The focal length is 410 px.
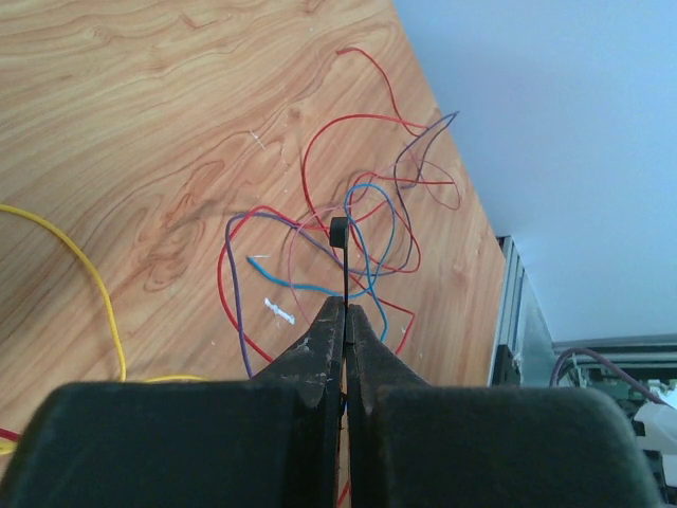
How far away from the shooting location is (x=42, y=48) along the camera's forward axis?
0.527ft

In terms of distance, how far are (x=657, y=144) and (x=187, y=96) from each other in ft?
1.869

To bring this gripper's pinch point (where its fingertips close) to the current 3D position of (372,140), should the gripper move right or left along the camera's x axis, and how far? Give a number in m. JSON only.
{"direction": "right", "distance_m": 0.025}

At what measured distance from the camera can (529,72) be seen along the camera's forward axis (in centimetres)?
51.0

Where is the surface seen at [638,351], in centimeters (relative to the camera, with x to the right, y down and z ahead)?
(52.9, 17.0, 73.6)

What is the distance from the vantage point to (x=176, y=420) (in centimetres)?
3.2

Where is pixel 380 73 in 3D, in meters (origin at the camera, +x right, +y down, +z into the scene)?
(0.034, -0.177, 0.396)

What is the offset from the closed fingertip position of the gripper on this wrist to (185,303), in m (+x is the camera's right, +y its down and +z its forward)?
(-0.073, 0.003, 0.042)

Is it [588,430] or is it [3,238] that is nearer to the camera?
[588,430]

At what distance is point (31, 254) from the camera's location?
0.478 feet

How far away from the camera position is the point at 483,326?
0.502 m

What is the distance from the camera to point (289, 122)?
27.4cm

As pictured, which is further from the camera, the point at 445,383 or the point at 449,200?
the point at 449,200

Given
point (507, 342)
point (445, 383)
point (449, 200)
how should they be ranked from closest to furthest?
point (445, 383)
point (449, 200)
point (507, 342)

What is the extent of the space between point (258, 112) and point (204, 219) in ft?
0.277

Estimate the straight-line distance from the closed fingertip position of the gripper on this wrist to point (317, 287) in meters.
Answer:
0.120

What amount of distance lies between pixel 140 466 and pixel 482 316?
1.680ft

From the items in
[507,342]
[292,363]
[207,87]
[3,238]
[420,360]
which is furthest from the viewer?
[507,342]

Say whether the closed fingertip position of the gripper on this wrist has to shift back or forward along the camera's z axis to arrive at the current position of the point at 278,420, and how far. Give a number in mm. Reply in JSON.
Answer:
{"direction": "back", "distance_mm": 114}

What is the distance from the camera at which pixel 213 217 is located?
0.696ft

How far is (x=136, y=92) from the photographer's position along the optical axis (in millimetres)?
190

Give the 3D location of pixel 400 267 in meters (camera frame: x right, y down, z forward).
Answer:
(0.048, 0.008, 0.360)

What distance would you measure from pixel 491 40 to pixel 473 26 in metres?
0.028

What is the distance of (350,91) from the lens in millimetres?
345

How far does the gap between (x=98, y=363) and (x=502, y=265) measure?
0.563 meters

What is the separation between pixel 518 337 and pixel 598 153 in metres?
0.278

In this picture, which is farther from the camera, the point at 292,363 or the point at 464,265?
the point at 464,265
